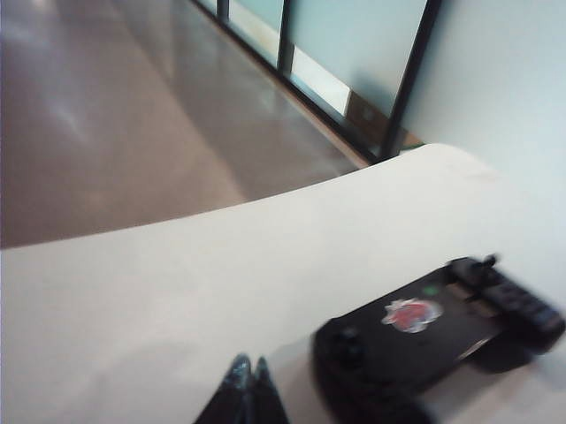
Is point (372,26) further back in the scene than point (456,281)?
yes
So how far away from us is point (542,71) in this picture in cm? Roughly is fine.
I'd say 120 cm.
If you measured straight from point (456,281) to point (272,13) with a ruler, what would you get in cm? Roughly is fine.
I get 262 cm.
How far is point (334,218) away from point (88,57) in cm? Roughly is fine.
I'd say 262 cm.
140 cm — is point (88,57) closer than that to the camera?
no
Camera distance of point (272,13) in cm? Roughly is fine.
Depth: 260 cm.
